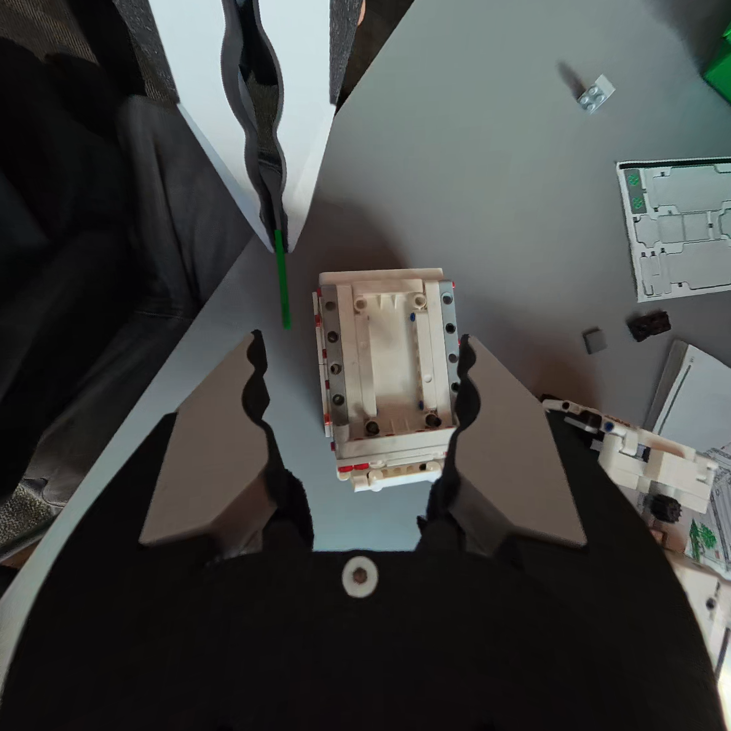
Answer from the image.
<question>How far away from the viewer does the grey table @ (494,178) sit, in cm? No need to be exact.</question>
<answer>Around 24 centimetres.</answer>
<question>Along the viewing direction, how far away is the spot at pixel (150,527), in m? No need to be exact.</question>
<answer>Somewhere near 0.06 metres.</answer>
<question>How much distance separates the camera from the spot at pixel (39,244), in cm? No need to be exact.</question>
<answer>Depth: 19 centimetres.</answer>
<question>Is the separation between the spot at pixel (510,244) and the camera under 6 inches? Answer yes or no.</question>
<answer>no</answer>
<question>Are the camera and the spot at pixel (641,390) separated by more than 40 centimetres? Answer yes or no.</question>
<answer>no</answer>
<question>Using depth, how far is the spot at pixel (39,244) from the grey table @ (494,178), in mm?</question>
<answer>Looks like 313 millimetres.</answer>
